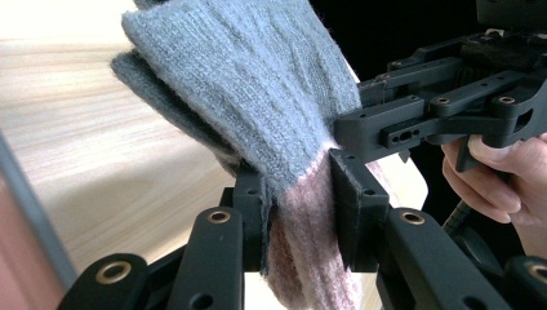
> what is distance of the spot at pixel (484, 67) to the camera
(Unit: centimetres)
14.8 cm
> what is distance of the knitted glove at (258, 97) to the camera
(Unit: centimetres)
9.2 cm
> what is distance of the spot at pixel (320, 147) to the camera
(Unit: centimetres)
10.2 cm
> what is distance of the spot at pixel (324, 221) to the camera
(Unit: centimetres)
9.2 cm
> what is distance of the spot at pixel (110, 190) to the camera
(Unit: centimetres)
19.2 cm
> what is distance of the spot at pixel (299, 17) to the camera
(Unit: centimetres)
13.5 cm
